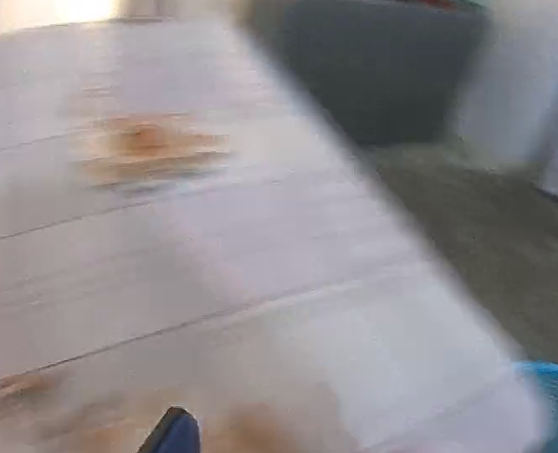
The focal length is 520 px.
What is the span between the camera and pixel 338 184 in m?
0.37

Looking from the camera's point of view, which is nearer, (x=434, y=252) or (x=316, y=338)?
(x=316, y=338)

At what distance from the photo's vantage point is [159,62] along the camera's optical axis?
470mm

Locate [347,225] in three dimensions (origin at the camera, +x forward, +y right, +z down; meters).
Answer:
(0.338, 0.045, -0.001)

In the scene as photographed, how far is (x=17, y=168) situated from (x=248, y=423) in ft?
0.81

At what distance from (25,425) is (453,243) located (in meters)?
1.01

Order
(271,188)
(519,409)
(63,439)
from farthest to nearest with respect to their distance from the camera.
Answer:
(271,188) → (519,409) → (63,439)

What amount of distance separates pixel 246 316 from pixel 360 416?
3.13 inches

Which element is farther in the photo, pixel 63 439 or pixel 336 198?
pixel 336 198

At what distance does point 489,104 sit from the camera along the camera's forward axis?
134.7 centimetres

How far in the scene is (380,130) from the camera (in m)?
1.28

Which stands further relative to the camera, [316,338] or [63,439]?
[316,338]

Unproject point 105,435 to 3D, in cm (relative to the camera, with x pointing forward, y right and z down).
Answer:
(20.9, -8.1, 9.0)

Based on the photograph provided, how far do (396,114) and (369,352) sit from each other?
1084 mm

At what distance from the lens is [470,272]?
1.02 metres

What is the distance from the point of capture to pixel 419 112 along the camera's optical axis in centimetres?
128.1

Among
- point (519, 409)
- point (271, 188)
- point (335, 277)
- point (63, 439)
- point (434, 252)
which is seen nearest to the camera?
point (63, 439)

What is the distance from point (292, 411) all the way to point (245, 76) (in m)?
0.34

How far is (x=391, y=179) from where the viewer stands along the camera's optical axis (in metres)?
1.22

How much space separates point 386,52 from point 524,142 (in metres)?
0.53

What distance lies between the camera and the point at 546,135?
52.27 inches

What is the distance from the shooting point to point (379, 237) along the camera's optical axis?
333mm

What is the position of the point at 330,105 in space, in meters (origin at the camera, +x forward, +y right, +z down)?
(1.174, 0.111, -0.281)
